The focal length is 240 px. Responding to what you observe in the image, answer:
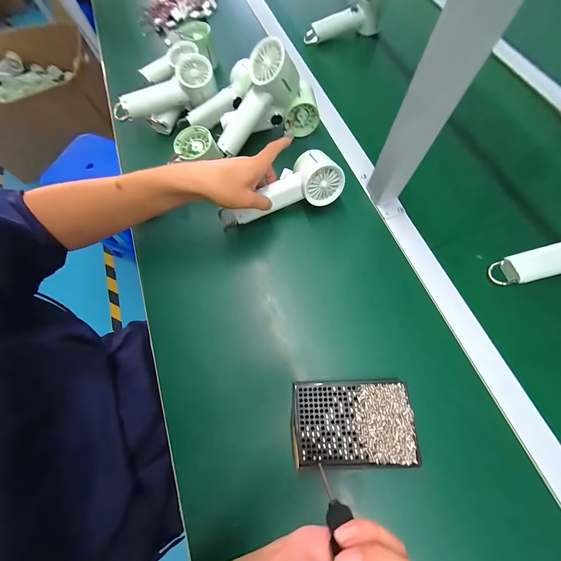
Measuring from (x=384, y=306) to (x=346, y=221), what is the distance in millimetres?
205

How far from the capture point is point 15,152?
104.4cm

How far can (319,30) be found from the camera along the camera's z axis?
0.535 m

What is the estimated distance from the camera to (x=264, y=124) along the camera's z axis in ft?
1.424

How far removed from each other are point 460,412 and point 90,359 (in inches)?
23.85

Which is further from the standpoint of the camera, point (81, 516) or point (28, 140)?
point (28, 140)

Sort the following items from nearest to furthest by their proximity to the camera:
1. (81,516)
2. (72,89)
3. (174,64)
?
1. (81,516)
2. (174,64)
3. (72,89)

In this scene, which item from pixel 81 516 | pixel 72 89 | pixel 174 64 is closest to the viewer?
pixel 81 516

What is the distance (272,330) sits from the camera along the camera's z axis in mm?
522

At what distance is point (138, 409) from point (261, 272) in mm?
296

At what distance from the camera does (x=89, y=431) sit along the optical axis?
29.8 centimetres

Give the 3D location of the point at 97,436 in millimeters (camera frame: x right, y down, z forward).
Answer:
(-231, 197, 303)

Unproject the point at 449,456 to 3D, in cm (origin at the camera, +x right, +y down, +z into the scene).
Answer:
(28.6, 29.6, 40.4)

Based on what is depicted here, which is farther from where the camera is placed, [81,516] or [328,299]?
[328,299]

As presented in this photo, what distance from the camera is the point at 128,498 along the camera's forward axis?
30.1 cm

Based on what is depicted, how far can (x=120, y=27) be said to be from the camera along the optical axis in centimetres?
72.1

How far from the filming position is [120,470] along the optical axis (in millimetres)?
307

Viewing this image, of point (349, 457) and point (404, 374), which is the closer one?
point (349, 457)

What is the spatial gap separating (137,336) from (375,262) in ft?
1.515

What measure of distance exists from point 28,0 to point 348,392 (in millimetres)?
2882

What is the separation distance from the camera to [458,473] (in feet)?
1.275

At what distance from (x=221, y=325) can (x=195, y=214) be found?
0.750 ft

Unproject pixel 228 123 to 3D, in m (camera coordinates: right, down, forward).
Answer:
(-0.093, -0.284, 0.430)
